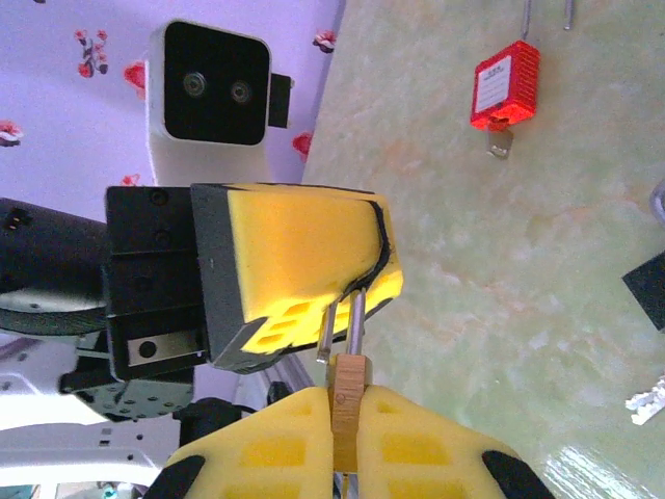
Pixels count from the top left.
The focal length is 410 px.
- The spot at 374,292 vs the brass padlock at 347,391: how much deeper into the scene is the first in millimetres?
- 29 mm, approximately.
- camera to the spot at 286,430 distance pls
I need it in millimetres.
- It's 72 mm away.
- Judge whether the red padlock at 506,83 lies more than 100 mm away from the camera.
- Yes
